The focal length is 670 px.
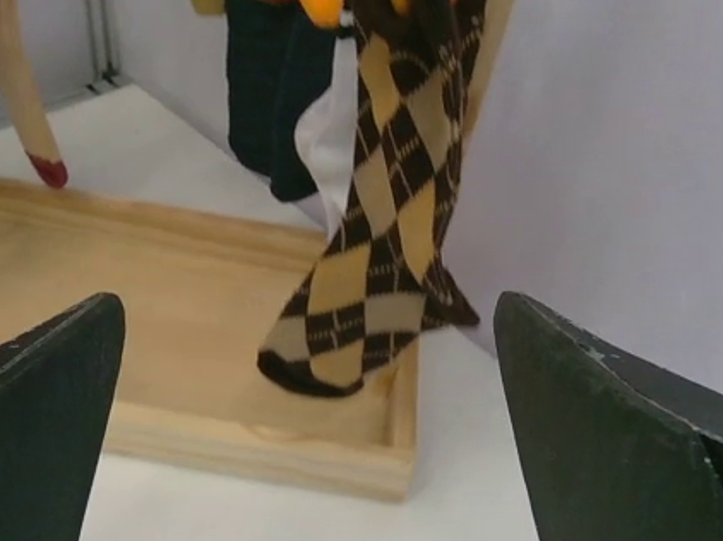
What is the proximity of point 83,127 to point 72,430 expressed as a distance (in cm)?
75.8

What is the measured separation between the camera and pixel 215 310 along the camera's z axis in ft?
2.03

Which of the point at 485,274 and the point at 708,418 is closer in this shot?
the point at 708,418

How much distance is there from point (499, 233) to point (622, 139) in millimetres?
143

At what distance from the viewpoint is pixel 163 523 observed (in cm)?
48.4

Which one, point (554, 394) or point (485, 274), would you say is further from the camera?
point (485, 274)

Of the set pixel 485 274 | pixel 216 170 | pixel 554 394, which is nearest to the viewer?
pixel 554 394

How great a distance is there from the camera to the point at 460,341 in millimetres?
649

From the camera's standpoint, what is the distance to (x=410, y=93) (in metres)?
0.27

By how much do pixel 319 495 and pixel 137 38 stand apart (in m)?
0.63

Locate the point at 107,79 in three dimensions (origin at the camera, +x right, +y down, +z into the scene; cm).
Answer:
(-36.2, -27.1, 91.8)

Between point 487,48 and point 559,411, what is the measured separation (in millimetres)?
281

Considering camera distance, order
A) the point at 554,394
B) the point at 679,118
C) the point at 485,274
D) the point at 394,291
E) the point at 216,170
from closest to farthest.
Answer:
the point at 554,394, the point at 394,291, the point at 679,118, the point at 485,274, the point at 216,170

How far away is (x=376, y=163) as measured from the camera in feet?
1.03

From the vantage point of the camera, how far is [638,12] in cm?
41.5

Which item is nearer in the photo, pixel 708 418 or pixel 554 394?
pixel 708 418

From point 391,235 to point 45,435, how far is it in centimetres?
23.2

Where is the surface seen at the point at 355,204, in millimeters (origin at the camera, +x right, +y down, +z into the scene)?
(-3, -34, 339)

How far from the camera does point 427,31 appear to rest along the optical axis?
23.7 centimetres

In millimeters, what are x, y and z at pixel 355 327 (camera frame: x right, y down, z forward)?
(-4, 32, 381)

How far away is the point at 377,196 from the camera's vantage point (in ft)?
1.06

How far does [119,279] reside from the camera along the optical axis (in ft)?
2.05

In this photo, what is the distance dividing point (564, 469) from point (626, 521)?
0.069ft
